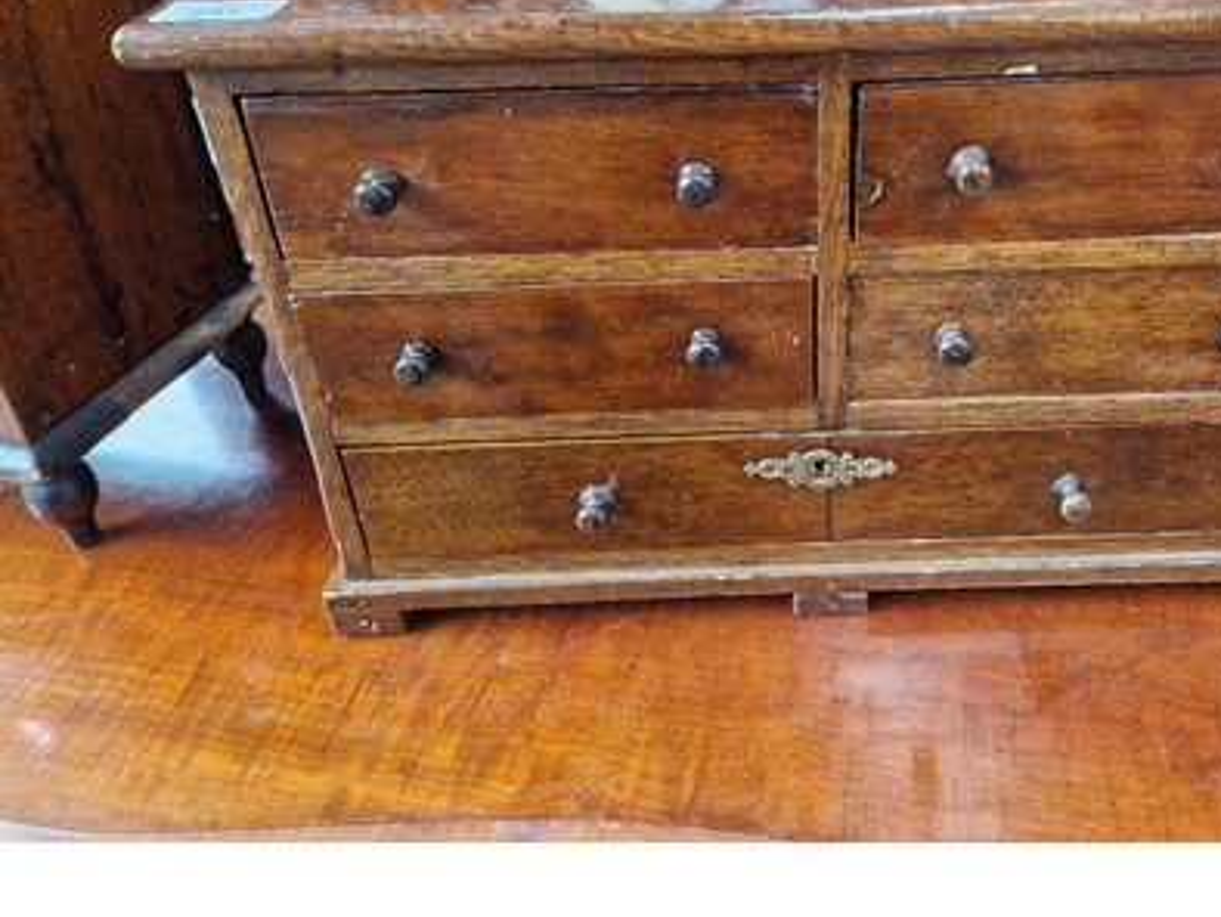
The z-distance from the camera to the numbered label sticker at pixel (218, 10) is 46cm.
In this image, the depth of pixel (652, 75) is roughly 47cm.
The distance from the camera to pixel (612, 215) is 49cm.
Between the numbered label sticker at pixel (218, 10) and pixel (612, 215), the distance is 15cm.
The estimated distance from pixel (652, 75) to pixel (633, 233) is 6cm.
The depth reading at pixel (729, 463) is 55cm.
